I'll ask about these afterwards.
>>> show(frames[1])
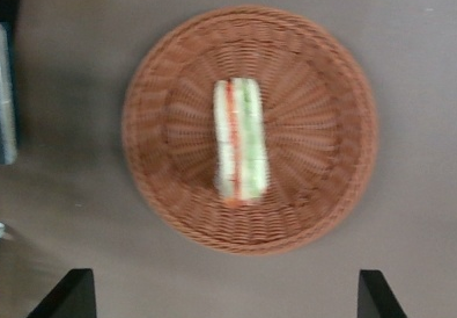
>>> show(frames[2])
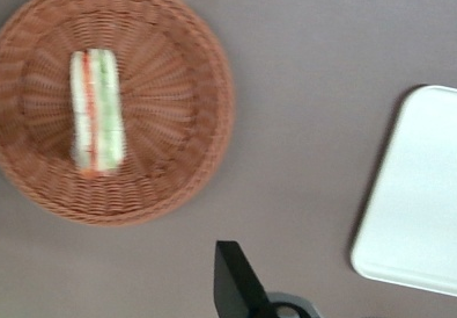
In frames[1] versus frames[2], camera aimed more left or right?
Left
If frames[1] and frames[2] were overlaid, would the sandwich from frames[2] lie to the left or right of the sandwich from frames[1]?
Left
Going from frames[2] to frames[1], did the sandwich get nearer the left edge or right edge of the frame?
Right edge
